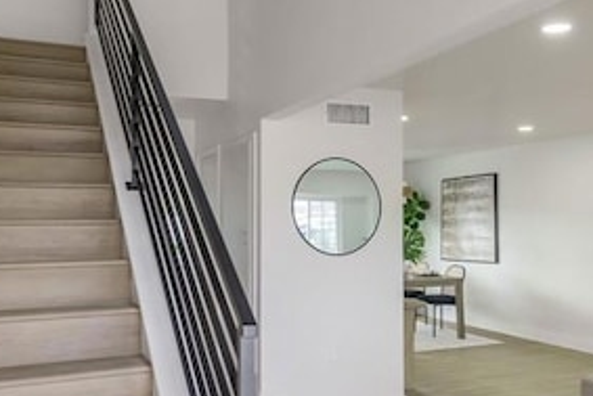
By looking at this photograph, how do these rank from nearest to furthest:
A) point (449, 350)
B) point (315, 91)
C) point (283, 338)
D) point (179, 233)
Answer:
point (179, 233) → point (315, 91) → point (283, 338) → point (449, 350)

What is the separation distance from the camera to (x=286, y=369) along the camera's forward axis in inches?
173

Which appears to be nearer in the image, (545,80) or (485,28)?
(485,28)

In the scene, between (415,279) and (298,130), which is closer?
(298,130)

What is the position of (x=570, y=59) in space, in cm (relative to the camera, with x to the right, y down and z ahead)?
(175, -88, 399)

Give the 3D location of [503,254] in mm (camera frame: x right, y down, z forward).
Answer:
(2691, 738, 8090)

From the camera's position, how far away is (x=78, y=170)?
309cm

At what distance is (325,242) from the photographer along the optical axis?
182 inches

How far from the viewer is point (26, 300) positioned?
7.86ft

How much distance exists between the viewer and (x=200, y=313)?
1.89m

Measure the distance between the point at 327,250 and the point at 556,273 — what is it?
3.90 metres

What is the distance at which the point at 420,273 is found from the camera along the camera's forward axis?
28.0 feet

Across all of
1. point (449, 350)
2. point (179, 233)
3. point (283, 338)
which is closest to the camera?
point (179, 233)

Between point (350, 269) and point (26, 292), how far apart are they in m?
2.68

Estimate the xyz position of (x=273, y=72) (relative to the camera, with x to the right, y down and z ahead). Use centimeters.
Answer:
(-14, -79, 396)

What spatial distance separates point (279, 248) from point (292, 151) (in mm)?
691

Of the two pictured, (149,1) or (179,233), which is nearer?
(179,233)

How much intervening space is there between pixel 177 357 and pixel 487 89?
3560 mm

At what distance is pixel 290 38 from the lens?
3694 mm

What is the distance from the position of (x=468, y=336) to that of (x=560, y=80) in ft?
13.8

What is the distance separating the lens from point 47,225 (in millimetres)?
2629

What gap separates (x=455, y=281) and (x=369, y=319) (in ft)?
10.5

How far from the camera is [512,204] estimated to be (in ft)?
26.3
